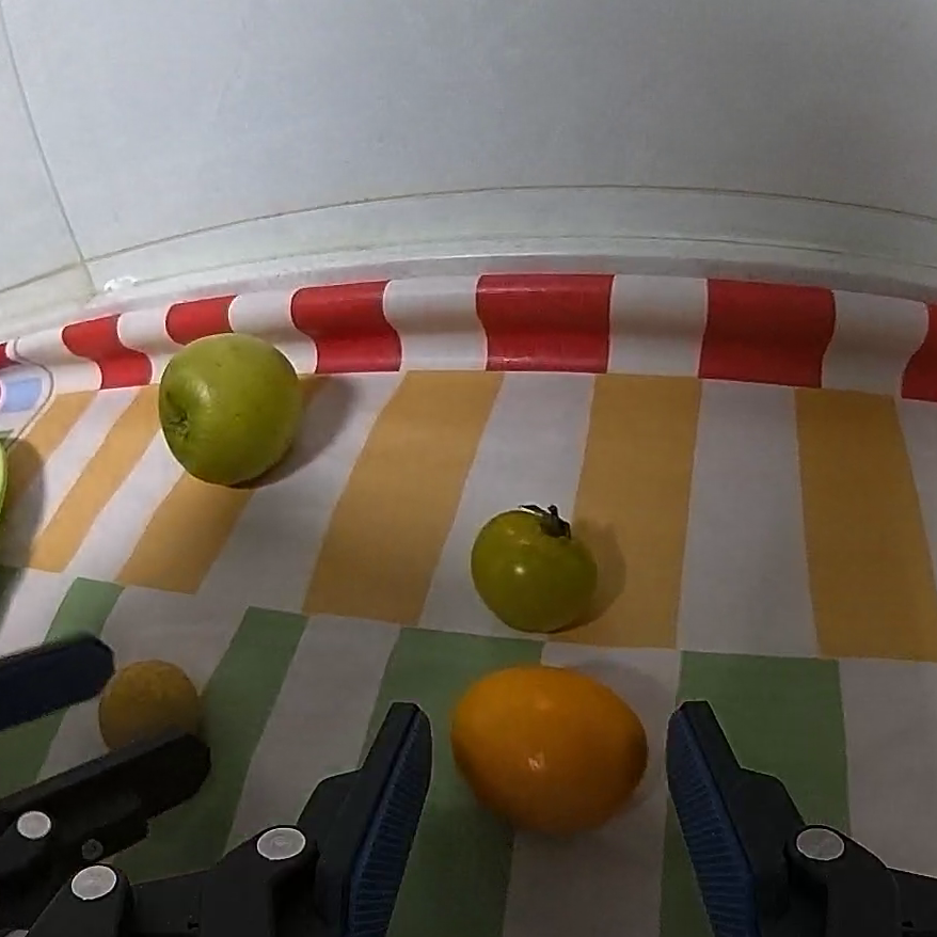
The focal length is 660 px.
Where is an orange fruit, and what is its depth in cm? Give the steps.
Pixel: (548, 744)
Edge pixels: (464, 693), (628, 800)
Size in pixels = sqrt((628 - 464)**2 + (800 - 693)**2) = 196 px
Real size ~ 3.6 cm
Distance from the camera = focal length * real size / size in pixels = 660 * 3.6 / 196 = 12.1 cm
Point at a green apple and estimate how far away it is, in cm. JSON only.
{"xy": [227, 393], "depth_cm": 17.5}
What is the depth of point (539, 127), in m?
0.183
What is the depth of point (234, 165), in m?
0.200
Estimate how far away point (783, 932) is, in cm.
6.1
